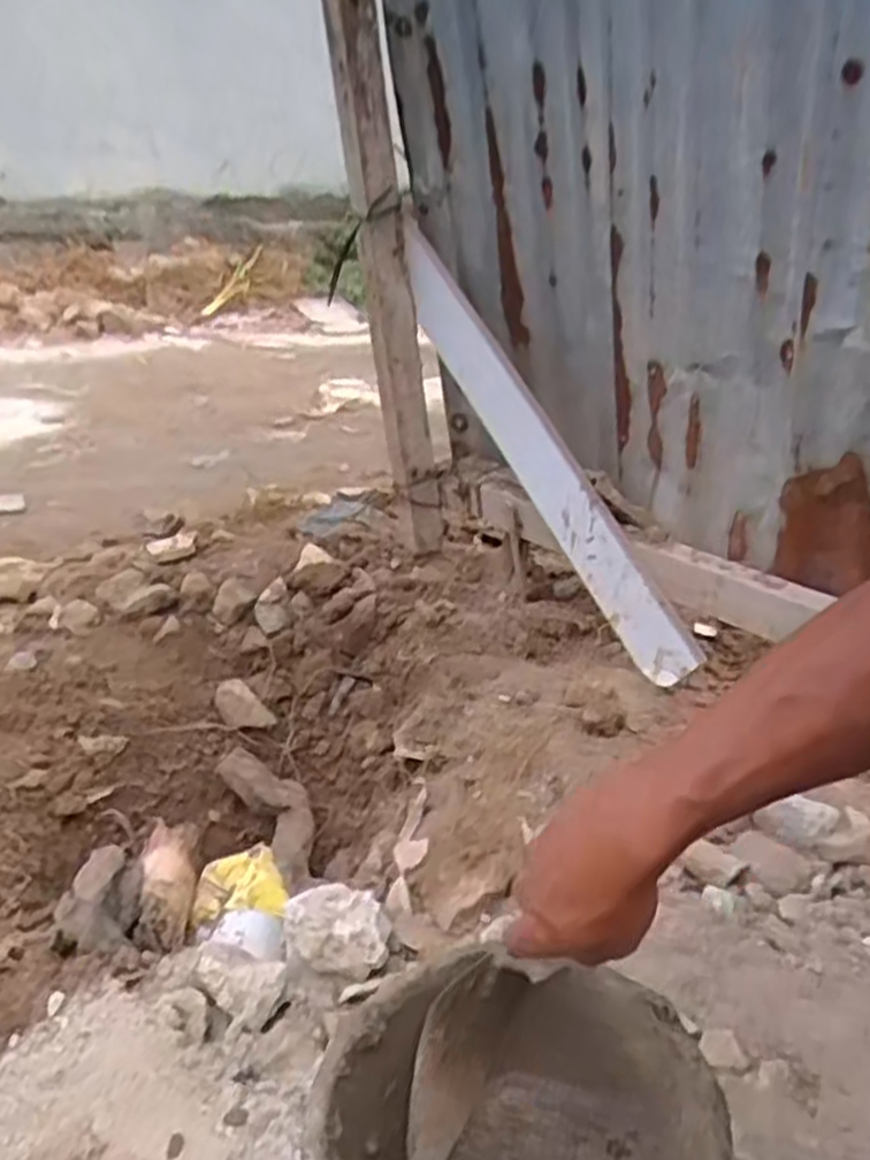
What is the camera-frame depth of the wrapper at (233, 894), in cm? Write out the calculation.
Edges: (258, 843), (258, 960)
True span parallel to the image plane ≈ 12.8 cm
Span in the image = 960 - 843 = 117 px
Focal length ≈ 860 px
Distance from the camera = focal length · true span / span in the image = 860 · 12.8 / 117 = 94.1 cm
